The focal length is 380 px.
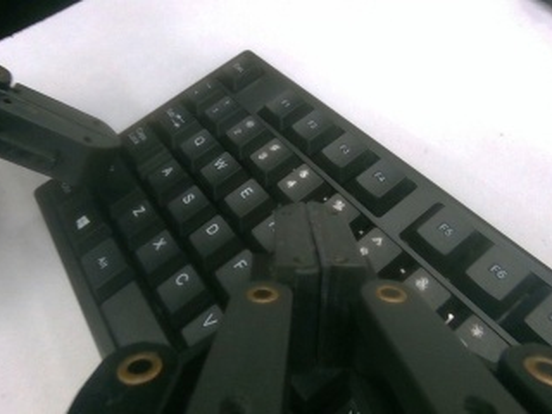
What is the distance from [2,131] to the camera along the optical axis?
5.22 inches

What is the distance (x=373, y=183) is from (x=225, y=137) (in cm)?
6.8

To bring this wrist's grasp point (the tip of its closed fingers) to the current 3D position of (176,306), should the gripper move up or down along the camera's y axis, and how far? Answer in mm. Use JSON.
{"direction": "down", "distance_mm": 27}

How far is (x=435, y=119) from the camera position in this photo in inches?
6.92

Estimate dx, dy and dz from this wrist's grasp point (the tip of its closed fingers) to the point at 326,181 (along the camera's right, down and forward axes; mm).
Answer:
(11, -16, 28)

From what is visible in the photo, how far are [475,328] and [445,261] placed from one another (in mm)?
21

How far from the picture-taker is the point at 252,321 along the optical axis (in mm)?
62

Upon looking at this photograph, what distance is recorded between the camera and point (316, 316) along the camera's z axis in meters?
0.078

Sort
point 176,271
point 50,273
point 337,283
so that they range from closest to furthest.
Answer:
point 337,283, point 176,271, point 50,273

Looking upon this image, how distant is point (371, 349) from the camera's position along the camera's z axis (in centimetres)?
6.5

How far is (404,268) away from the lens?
0.119 m

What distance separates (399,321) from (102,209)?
136 mm

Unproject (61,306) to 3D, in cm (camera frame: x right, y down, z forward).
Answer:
(-9.0, 4.2, 15.5)

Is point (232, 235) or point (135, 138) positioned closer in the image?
point (232, 235)

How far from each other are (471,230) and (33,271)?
18.0 cm

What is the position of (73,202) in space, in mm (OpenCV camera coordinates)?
(-88, -2, 161)

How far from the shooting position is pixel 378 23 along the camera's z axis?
222mm

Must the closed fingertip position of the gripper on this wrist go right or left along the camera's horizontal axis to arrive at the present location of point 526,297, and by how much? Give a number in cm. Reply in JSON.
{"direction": "right", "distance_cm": 6.4}

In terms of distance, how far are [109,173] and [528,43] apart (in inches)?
8.52

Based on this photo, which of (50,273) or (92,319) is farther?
(50,273)

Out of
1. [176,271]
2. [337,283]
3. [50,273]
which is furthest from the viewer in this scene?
[50,273]

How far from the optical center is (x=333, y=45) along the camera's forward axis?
0.714 feet

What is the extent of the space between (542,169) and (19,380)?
22.2 cm

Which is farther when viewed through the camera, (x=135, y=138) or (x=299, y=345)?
(x=135, y=138)

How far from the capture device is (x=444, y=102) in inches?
7.10

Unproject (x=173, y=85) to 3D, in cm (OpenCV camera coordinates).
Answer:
(-6.1, -7.3, 22.3)

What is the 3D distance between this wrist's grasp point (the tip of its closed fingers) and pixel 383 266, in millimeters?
30
